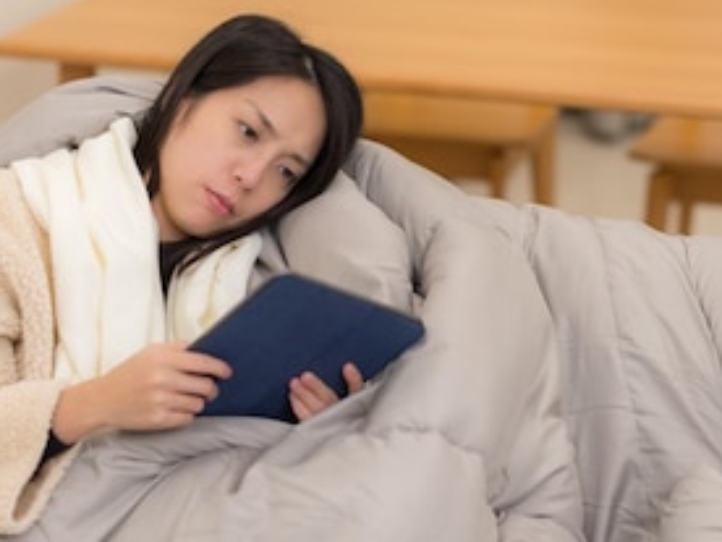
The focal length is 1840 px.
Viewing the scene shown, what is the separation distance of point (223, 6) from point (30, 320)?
4.94ft

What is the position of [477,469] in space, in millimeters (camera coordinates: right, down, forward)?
(109, 186, 1735)

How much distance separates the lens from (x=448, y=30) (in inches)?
123

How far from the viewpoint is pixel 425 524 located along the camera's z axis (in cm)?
167

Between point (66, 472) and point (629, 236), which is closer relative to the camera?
point (66, 472)

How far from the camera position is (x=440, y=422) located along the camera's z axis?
173 cm

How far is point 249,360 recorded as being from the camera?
169 centimetres

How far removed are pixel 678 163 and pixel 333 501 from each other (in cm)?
186

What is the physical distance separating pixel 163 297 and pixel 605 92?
3.50ft

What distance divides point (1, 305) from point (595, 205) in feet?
8.96

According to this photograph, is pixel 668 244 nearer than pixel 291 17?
Yes

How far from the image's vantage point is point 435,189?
2028 mm

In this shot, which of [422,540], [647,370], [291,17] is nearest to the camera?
[422,540]

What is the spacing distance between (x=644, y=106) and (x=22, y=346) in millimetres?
1213

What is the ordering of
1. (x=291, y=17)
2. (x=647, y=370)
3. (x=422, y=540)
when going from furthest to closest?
(x=291, y=17) > (x=647, y=370) > (x=422, y=540)

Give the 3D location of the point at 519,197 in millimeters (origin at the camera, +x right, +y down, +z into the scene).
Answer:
(376, -174, 4403)

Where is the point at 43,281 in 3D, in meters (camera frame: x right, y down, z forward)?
(-0.32, 0.01, 1.84)

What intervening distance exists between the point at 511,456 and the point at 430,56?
48.8 inches

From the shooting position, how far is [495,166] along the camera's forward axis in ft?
11.5

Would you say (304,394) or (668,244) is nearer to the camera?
(304,394)

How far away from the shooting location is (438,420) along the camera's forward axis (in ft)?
5.66

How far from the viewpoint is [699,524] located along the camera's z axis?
70.2 inches

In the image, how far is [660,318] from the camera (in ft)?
6.59
